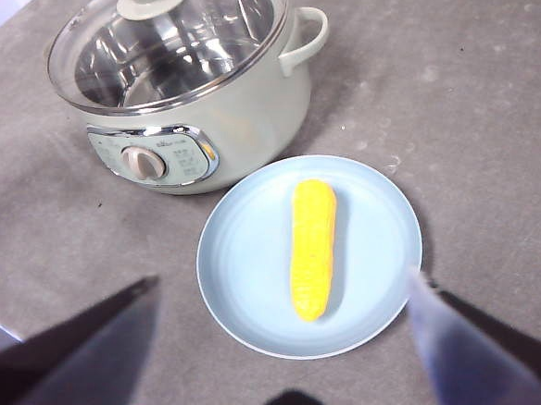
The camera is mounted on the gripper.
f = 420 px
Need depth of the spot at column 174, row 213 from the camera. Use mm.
Somewhere near 453mm.
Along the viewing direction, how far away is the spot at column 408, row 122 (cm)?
44.7cm, roughly.
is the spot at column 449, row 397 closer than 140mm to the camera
yep
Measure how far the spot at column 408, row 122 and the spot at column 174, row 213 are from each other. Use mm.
My estimate is 271mm.
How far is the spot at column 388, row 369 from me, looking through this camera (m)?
Maybe 0.091m.
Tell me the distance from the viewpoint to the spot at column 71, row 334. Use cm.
Around 7.6cm.
